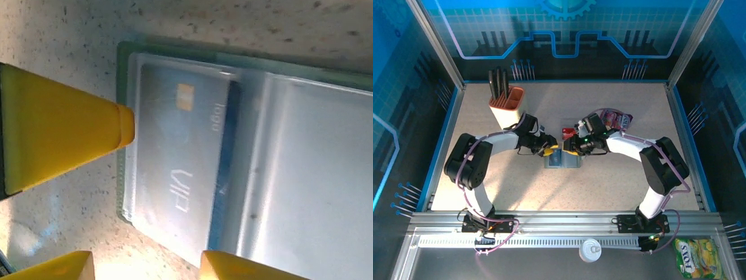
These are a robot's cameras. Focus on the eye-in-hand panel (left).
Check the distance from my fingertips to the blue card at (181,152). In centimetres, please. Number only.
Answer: 7.4
